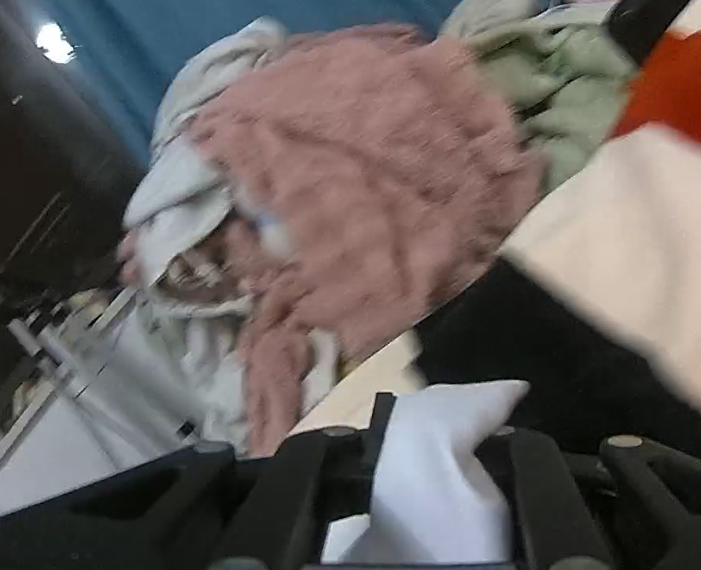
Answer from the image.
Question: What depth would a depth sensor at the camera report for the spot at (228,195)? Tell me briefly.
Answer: It's about 0.911 m away.

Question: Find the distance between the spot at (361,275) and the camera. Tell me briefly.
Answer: About 0.768 m.

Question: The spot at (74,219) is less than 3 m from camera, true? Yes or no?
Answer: yes

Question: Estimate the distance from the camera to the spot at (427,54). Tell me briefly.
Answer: The camera is 0.879 m from the spot at (427,54).

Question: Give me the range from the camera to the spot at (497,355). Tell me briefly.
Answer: I'd estimate 0.274 m.

